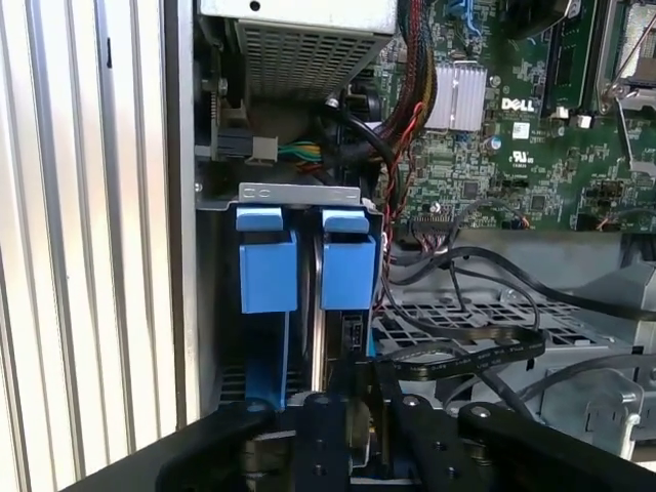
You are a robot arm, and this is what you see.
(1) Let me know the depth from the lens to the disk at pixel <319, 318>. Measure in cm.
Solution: 16.2 cm.
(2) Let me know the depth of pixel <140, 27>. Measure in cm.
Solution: 26.9 cm.
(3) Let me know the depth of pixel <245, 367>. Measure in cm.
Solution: 24.4 cm.
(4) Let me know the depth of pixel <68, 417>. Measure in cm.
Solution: 30.4 cm.
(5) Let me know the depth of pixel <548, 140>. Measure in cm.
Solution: 30.4 cm.
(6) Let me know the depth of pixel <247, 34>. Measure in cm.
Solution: 13.6 cm.
